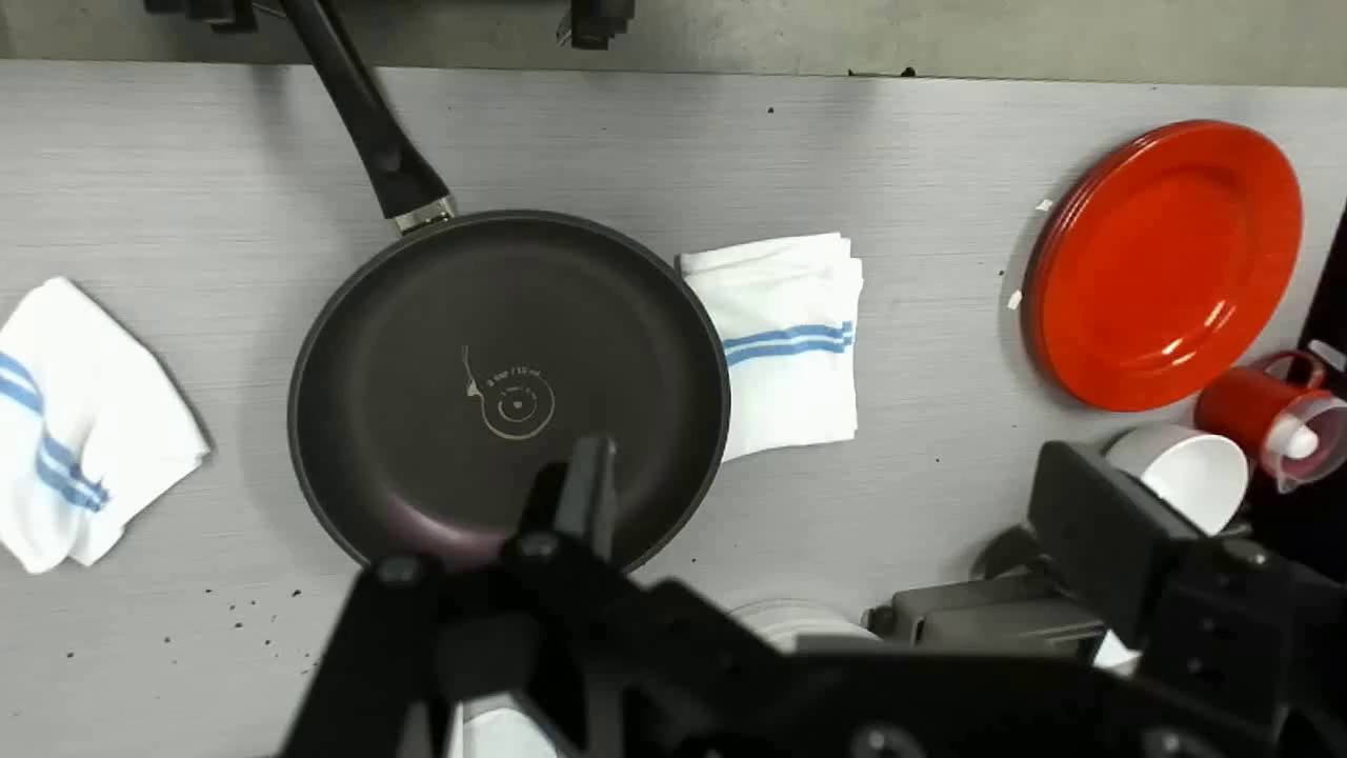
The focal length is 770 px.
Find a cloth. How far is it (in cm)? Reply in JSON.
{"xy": [773, 285], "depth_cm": 58.8}
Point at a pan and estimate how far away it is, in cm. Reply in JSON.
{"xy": [517, 338], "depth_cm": 57.7}
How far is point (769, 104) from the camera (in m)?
0.56
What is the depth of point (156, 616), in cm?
59.9
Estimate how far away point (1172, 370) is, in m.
0.70
